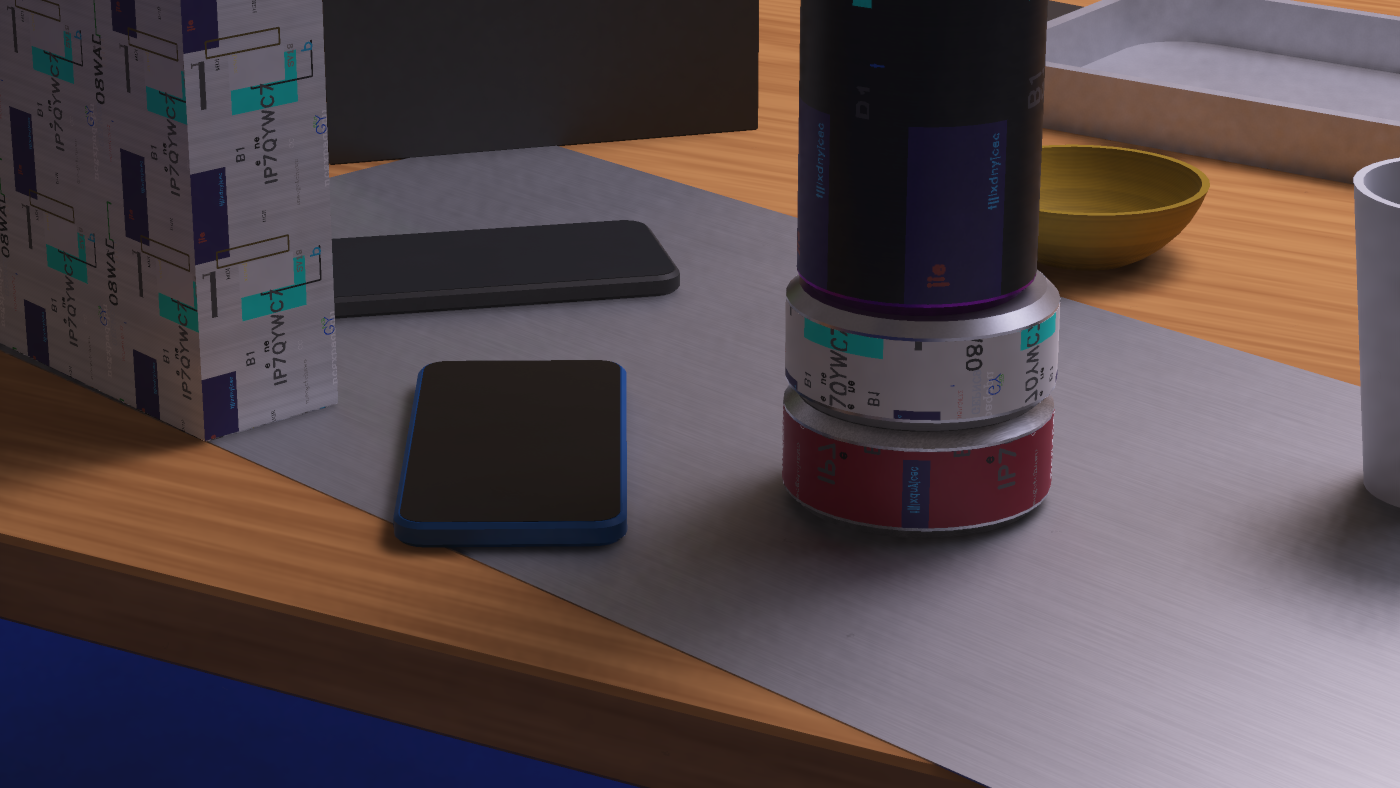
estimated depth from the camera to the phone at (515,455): 102cm
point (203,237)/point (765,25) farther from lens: point (765,25)
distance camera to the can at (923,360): 95cm
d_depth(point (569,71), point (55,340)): 26cm
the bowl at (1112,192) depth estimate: 127cm
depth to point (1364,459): 101cm
